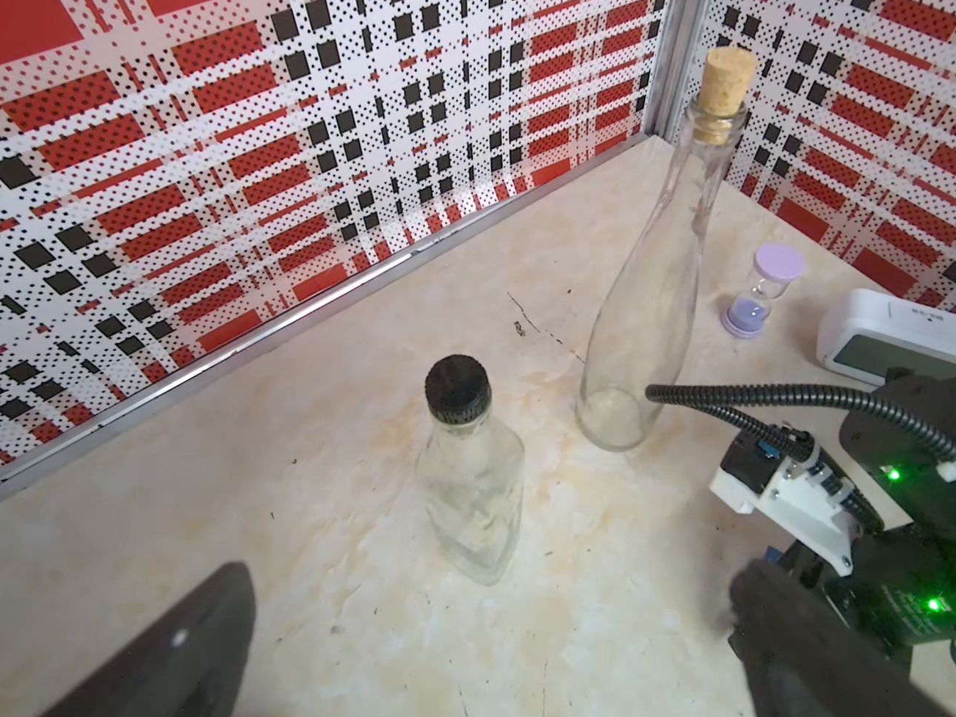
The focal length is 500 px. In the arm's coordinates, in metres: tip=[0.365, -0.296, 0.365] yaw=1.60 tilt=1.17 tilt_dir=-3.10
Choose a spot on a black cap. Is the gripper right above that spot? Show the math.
Black cap: pixel (457, 380)
Going straight down, the gripper lands at: (510, 712)
Gap right in the picture ≈ -0.018 m
Gap up in the picture ≈ 0.095 m
Picture right, in the arm's axes = (cos(yaw), sin(yaw)) = (cos(1.60), sin(1.60)) = (-0.029, 1.000)
Picture up, in the arm's axes = (-sin(yaw), cos(yaw)) = (-1.000, -0.029)
Move = gap right × picture right + gap up × picture up = -0.018 × (-0.029, 1.000) + 0.095 × (-1.000, -0.029) = (-0.094, -0.021) m
New position = tip + move = (0.365, -0.296) + (-0.094, -0.021) = (0.271, -0.317) m
Length of the move = √((-0.094)² + (-0.021)²) = 0.096 m
Lined up (within 0.02 m)? 0.096 ≥ 0.02, so no
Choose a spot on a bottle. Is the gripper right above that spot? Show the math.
Bottle: pixel (639, 343)
Going straight down, the gripper lands at: (510, 712)
Gap right in the picture ≈ 0.100 m
Gap up in the picture ≈ 0.191 m
Picture right, in the arm's axes = (cos(yaw), sin(yaw)) = (cos(1.60), sin(1.60)) = (-0.029, 1.000)
Picture up, in the arm's axes = (-sin(yaw), cos(yaw)) = (-1.000, -0.029)
Move = gap right × picture right + gap up × picture up = 0.100 × (-0.029, 1.000) + 0.191 × (-1.000, -0.029) = (-0.194, 0.094) m
New position = tip + move = (0.365, -0.296) + (-0.194, 0.094) = (0.171, -0.202) m
Length of the move = √((-0.194)² + 0.094²) = 0.216 m
Lined up (within 0.02 m)? 0.216 ≥ 0.02, so no
